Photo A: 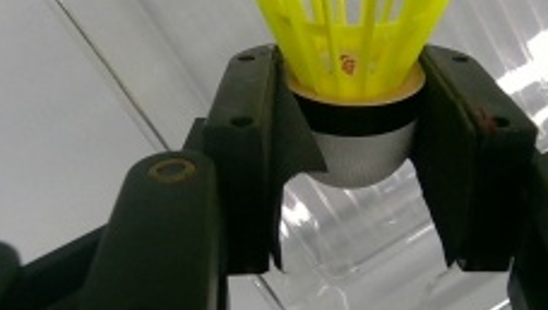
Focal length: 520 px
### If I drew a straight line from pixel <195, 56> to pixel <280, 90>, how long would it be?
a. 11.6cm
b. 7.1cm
a

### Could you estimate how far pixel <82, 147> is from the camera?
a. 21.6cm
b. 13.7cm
a

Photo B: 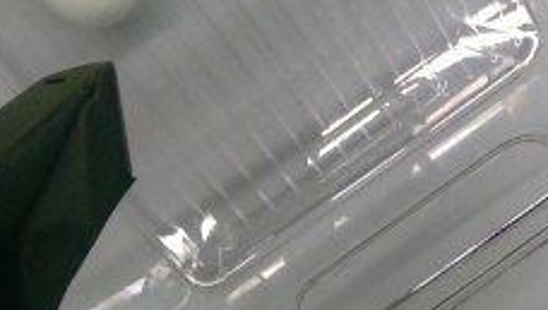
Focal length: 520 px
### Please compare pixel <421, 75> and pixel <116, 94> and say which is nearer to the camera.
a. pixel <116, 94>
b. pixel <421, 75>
a

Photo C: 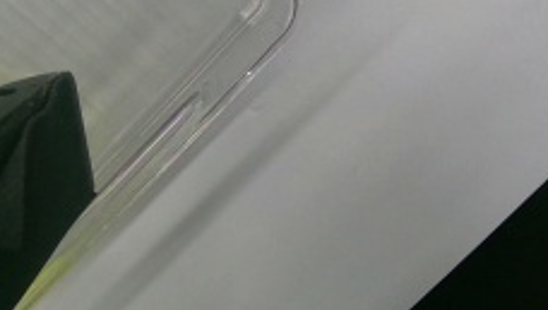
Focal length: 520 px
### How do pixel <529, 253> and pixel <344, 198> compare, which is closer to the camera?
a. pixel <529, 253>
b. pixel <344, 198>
b

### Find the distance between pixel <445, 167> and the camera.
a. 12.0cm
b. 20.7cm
b

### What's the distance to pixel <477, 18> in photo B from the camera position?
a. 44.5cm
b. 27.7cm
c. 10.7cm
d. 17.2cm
d

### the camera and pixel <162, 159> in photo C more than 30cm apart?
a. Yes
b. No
b

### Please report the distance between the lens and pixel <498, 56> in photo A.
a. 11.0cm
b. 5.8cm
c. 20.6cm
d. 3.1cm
c

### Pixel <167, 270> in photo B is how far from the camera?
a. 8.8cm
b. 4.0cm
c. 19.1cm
c

